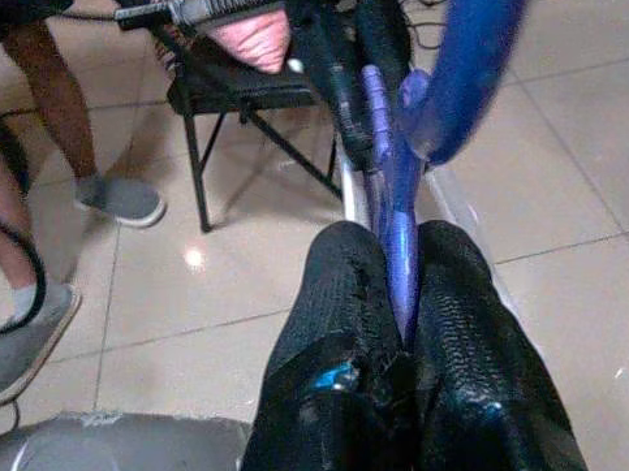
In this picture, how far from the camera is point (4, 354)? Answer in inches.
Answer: Roughly 43.2 inches
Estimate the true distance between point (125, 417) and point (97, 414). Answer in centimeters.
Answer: Roughly 1.7 centimeters
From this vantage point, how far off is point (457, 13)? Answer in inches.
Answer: Roughly 1.9 inches
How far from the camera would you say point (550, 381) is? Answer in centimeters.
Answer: Roughly 6.3 centimeters
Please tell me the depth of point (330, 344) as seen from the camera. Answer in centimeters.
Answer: Roughly 6.2 centimeters
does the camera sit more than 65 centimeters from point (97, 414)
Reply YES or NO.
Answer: NO
